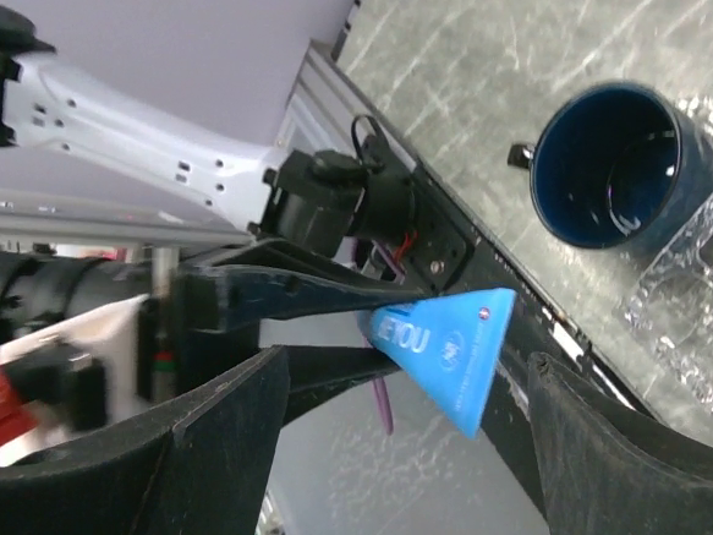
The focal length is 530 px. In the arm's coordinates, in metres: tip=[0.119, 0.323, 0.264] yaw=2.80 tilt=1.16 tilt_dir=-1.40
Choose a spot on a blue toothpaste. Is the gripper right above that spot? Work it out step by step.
Blue toothpaste: at (439, 336)
Going straight down, the gripper lands at: (468, 354)
Offset right in the picture ~ -0.018 m
Offset up in the picture ~ 0.005 m
Picture right, in the arm's axes = (cos(yaw), sin(yaw)) = (cos(2.80), sin(2.80)) = (-0.942, 0.335)
Picture up, in the arm's axes = (-sin(yaw), cos(yaw)) = (-0.335, -0.942)
Move = offset right * picture right + offset up * picture up = -0.018 * (-0.942, 0.335) + 0.005 * (-0.335, -0.942) = (0.015, -0.011) m
New position = tip + move = (0.119, 0.323) + (0.015, -0.011) = (0.134, 0.312) m
Distance to move = sqrt(0.015**2 + (-0.011)**2) = 0.019 m
Lined up (within 0.02 m)? 0.019 < 0.02, so yes
